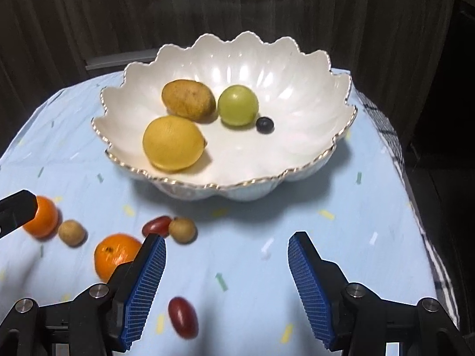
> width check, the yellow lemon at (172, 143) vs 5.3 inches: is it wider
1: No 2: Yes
1
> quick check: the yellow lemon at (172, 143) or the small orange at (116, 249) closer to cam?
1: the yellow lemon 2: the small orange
2
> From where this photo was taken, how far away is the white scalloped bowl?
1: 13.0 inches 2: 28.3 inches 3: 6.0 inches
1
